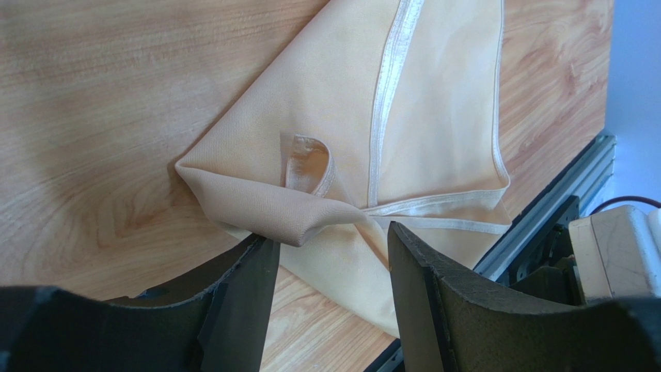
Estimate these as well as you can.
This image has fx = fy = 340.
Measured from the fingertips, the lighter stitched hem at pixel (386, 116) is 9.5cm away.
